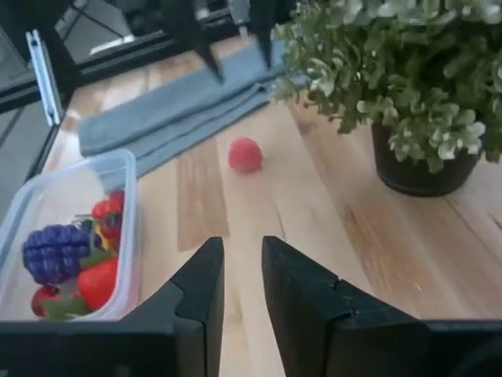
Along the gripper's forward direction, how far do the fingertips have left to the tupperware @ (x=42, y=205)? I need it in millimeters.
206 millimeters from the fingertips.
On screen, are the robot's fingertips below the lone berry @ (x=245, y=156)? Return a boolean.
True.
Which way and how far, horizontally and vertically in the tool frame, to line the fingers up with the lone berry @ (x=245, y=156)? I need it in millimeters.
The alignment correction needed for the lone berry @ (x=245, y=156) in the gripper's frame is 22 millimeters right and 25 millimeters down.
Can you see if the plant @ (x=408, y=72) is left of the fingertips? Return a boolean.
false
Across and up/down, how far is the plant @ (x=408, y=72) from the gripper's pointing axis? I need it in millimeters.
The alignment correction needed for the plant @ (x=408, y=72) in gripper coordinates is 84 millimeters right and 52 millimeters up.
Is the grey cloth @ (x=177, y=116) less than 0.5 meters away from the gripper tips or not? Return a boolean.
true
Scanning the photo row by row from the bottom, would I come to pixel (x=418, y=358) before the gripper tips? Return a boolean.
True.
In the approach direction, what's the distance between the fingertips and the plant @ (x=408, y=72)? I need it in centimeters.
Around 8 centimeters to go.
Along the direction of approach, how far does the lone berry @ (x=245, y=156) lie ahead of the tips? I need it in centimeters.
The lone berry @ (x=245, y=156) is 21 centimeters ahead.
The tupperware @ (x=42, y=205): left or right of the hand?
My answer: left.
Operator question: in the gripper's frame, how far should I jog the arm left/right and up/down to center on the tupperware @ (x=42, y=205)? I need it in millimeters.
It's 173 millimeters left and 72 millimeters down in the gripper's frame.
